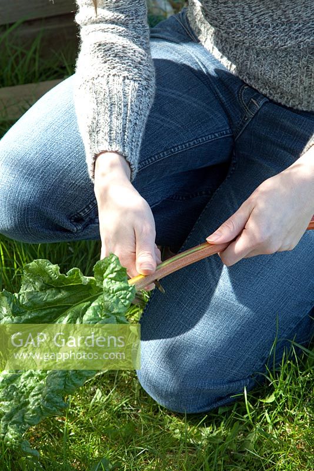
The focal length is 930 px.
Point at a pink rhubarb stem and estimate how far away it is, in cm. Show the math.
Position in the image: (177, 263)
Edges: (130, 284), (229, 242)
Apparent span = sqrt((229 - 130)^2 + (284 - 242)^2) = 108 px
Real span ≈ 12.5 cm
Depth = focal length * real span / apparent span = 930 * 12.5 / 108 = 107.6 cm
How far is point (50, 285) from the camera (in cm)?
108.1
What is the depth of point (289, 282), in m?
1.20
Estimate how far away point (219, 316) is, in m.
1.21
